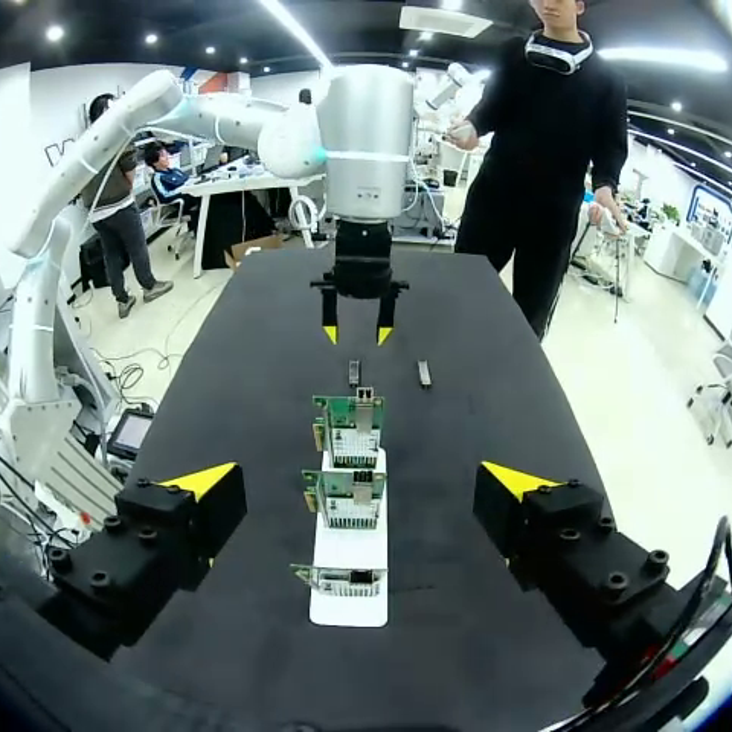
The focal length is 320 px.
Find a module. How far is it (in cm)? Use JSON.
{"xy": [349, 423], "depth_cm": 30.4}
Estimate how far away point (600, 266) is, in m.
2.760
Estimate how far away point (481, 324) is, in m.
0.606
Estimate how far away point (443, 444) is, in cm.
41.2
